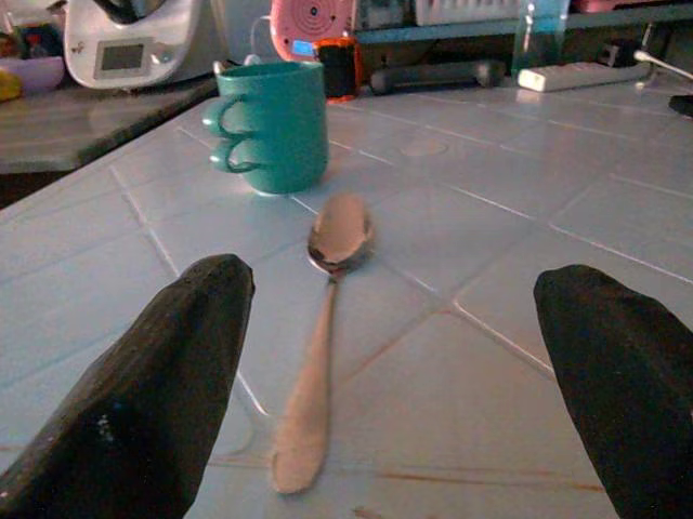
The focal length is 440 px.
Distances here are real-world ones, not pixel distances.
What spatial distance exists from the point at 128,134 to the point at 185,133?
11.2 cm

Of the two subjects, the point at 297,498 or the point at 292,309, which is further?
the point at 292,309

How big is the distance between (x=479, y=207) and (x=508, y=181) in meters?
0.05

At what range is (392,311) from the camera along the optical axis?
0.689 feet

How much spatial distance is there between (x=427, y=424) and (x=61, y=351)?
6.65 inches

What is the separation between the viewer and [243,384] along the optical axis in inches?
6.98

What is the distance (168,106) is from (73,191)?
39.7cm

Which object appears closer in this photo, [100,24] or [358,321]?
[358,321]

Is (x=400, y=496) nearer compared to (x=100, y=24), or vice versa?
(x=400, y=496)

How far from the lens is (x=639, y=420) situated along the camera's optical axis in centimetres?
6.6

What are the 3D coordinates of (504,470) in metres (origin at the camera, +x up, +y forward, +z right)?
(-0.068, 0.136, 0.048)

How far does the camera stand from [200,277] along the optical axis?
0.08 metres

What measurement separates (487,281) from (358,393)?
0.10 metres

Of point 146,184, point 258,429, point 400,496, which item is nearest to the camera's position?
point 400,496

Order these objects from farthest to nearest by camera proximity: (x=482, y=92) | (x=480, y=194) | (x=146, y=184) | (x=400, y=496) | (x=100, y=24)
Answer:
1. (x=100, y=24)
2. (x=482, y=92)
3. (x=146, y=184)
4. (x=480, y=194)
5. (x=400, y=496)

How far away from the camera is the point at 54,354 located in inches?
8.01

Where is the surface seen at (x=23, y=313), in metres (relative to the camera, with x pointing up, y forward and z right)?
(-0.032, 0.235, -0.173)

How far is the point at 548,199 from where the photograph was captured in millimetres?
306

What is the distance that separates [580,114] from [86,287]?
19.87 inches

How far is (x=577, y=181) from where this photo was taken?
0.33 meters

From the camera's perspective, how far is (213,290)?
8.1cm

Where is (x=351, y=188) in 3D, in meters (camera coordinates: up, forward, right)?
(0.050, 0.347, 0.003)

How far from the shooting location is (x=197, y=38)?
33.07 inches
